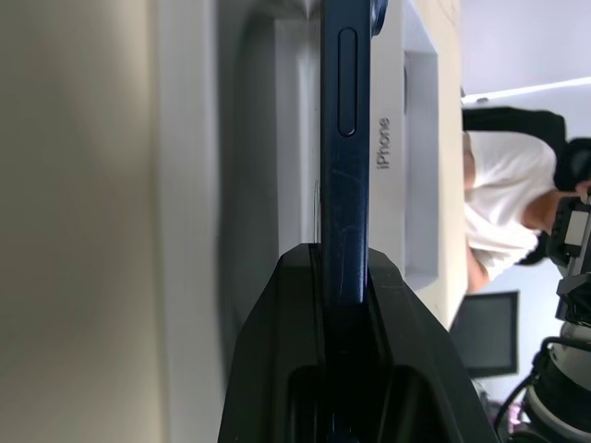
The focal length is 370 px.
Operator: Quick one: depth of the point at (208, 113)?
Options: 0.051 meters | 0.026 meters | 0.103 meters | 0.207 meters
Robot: 0.103 meters
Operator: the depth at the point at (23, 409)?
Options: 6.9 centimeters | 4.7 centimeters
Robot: 6.9 centimeters
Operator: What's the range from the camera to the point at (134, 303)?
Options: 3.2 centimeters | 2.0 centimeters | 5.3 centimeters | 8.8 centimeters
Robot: 8.8 centimeters
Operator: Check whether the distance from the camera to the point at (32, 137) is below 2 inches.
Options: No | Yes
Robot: No
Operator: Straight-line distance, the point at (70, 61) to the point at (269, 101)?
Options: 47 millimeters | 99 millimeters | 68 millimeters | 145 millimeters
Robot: 68 millimeters
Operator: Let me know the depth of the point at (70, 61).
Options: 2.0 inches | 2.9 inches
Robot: 2.9 inches
